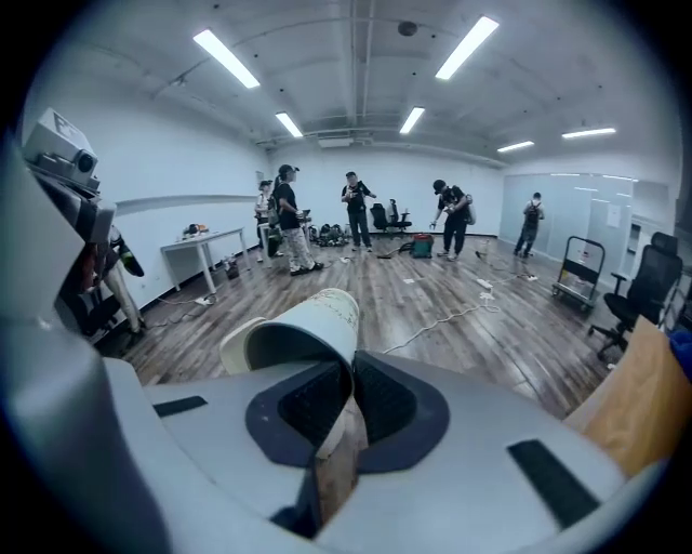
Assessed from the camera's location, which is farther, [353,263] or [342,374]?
[353,263]

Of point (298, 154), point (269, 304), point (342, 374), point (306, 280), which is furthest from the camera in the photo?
point (298, 154)

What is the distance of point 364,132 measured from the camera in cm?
355.2

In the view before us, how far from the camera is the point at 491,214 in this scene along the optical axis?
4595 mm

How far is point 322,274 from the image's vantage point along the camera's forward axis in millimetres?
2328

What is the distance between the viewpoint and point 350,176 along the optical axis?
2.940 meters

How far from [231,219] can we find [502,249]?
6.675m

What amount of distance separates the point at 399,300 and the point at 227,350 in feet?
4.927

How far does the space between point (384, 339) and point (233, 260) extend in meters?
2.483

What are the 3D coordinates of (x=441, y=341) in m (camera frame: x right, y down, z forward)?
(0.644, 0.518, 1.038)

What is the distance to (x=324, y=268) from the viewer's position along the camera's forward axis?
2.533 m

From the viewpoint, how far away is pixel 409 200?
15.483ft

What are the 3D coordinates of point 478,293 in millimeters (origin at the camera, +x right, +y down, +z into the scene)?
(1440, 276, 1585)

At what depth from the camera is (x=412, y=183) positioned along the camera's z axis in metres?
4.522

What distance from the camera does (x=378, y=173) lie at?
4.455 meters

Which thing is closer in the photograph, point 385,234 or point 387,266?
point 387,266

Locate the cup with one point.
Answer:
[308, 331]

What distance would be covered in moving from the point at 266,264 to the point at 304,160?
3.572 meters
